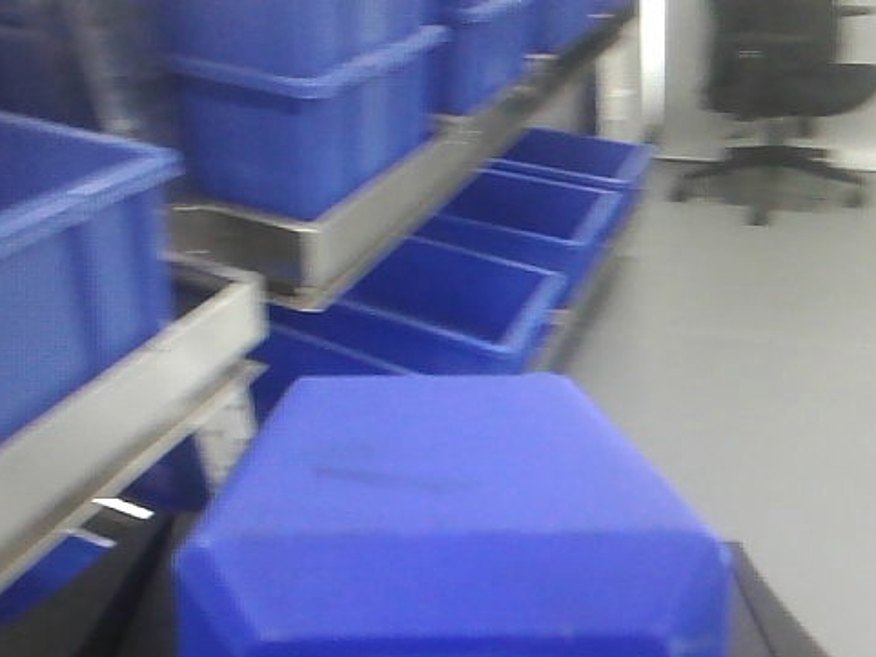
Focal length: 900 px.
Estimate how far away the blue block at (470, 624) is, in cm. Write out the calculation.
Actual size ≈ 4.5 cm
Endpoints: (181, 624), (725, 624)
Size in the image = 725 − 181 = 544 px
Distance = focal length × actual size / size in the image = 900 × 4.5 / 544 = 7.4 cm
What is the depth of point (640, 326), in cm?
237.3
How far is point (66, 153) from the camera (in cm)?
77.2
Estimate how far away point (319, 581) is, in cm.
7.4
